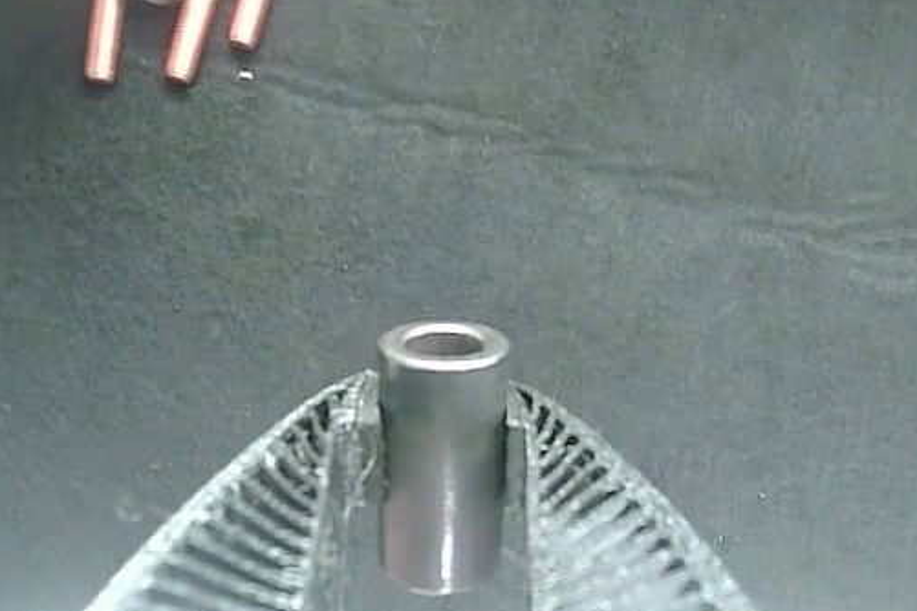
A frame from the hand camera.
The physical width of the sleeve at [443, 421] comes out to 1.8 centimeters.
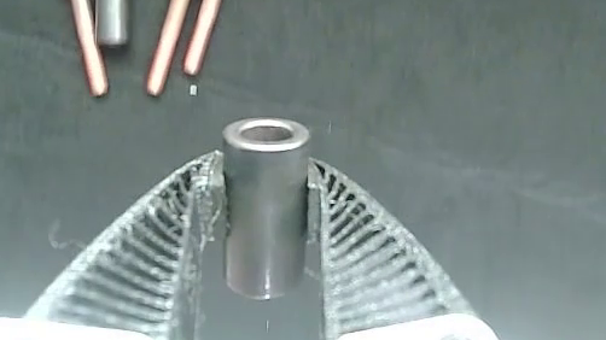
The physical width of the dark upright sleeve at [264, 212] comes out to 1.8 centimeters.
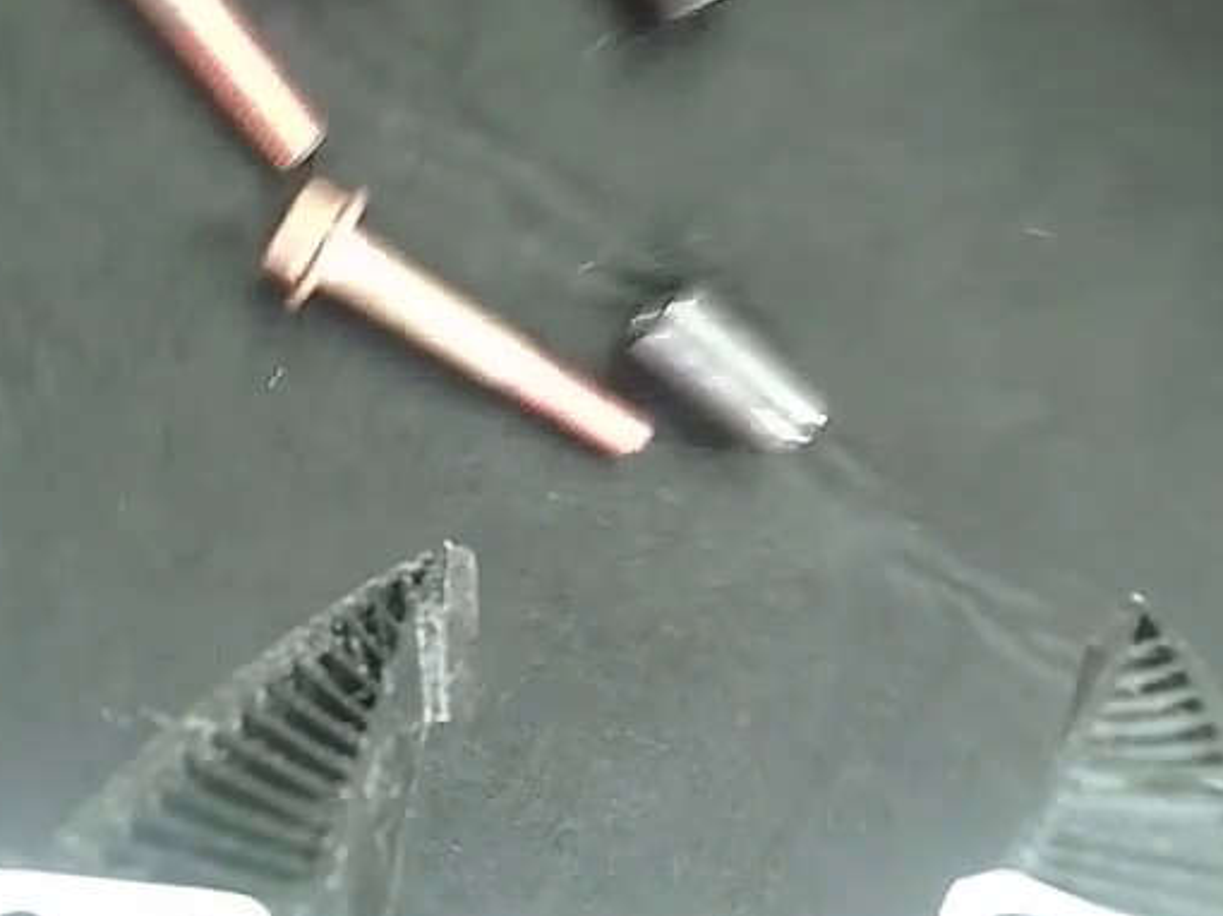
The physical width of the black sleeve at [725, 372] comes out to 1.8 centimeters.
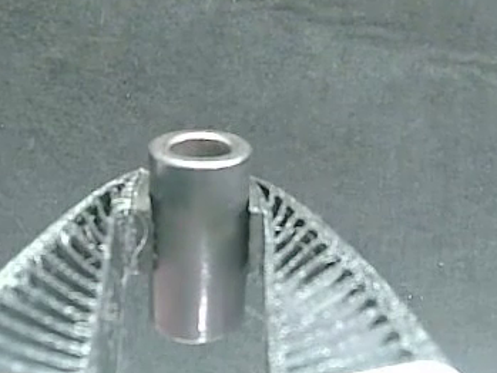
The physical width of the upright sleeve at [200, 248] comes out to 1.9 centimeters.
